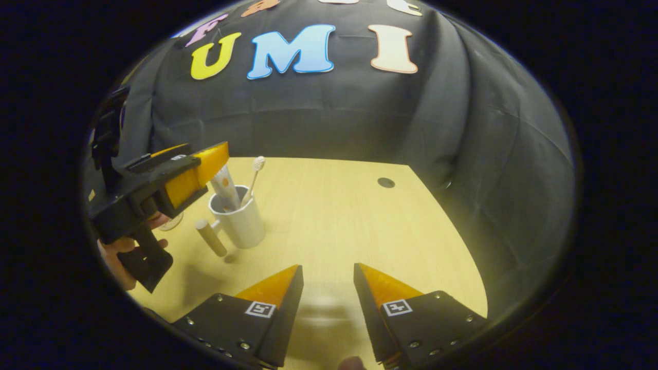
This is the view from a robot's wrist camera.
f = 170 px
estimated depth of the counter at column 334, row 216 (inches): 13.8
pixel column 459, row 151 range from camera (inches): 19.7
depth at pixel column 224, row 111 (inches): 19.9
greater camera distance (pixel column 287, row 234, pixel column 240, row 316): pixel column 287, row 234
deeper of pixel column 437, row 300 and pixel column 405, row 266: pixel column 405, row 266
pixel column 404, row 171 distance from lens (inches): 21.7
